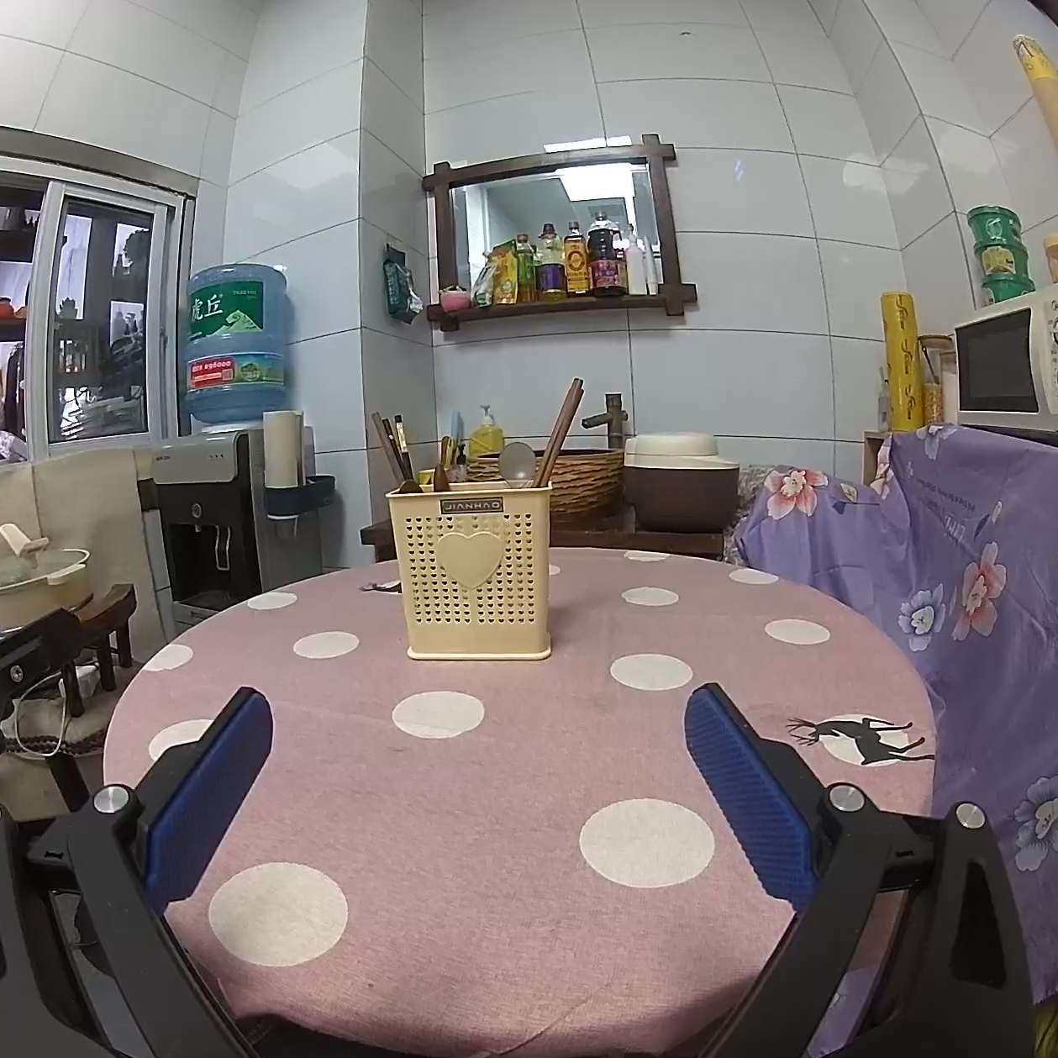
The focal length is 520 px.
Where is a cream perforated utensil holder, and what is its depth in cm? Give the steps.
Pixel: (470, 544)
Edge pixels: (399, 571), (548, 571)
Span in the image = 548 - 399 = 149 px
Real span ~ 13.0 cm
Distance from the camera = focal length * real span / span in the image = 520 * 13.0 / 149 = 45.4 cm
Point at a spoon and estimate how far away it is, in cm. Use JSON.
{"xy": [517, 460], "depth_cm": 48.1}
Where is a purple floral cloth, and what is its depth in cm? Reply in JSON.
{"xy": [923, 544], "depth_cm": 76.8}
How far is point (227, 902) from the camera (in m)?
0.183
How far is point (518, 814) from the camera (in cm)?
25.8
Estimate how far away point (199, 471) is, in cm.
102.8
